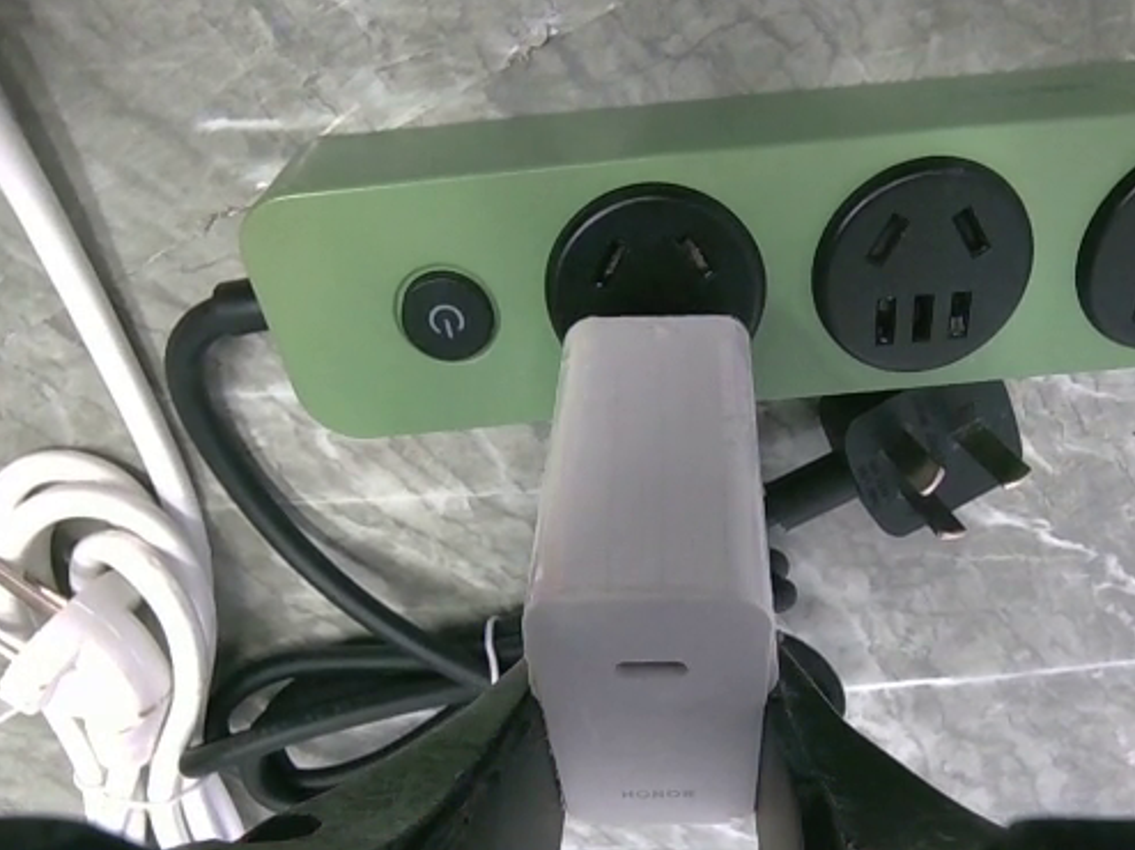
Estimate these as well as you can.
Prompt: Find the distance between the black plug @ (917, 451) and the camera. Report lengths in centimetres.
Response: 17.6 centimetres

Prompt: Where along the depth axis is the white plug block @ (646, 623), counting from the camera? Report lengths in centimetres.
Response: 10.6 centimetres

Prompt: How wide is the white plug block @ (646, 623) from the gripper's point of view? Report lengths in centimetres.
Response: 2.8 centimetres

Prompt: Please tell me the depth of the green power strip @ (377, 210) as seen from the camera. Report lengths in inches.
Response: 5.6 inches

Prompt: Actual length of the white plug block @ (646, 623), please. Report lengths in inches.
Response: 3.0 inches

